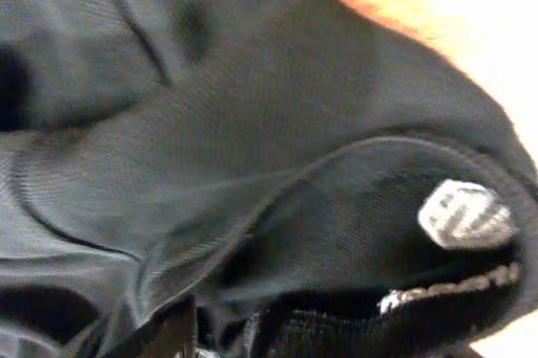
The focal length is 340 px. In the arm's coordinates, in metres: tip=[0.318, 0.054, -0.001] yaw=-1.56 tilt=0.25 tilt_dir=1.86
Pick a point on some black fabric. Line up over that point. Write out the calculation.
Black fabric: pixel (222, 163)
Spot straight below the gripper: (298, 312)
Error right in the picture ~ -0.013 m
Error up in the picture ~ 0.047 m
Picture right, in the arm's axes = (cos(yaw), sin(yaw)) = (cos(-1.56), sin(-1.56)) = (0.011, -1.000)
Picture up, in the arm's axes = (-sin(yaw), cos(yaw)) = (1.000, 0.011)
Move = error right * picture right + error up * picture up = -0.013 * (0.011, -1.000) + 0.047 * (1.000, 0.011) = (0.047, 0.014) m
Goal = tip + move = (0.318, 0.054) + (0.047, 0.014) = (0.365, 0.068) m
Length of the move = sqrt(0.047**2 + 0.014**2) = 0.049 m
Lined up already (within 0.02 m)? 0.049 >= 0.02, so no
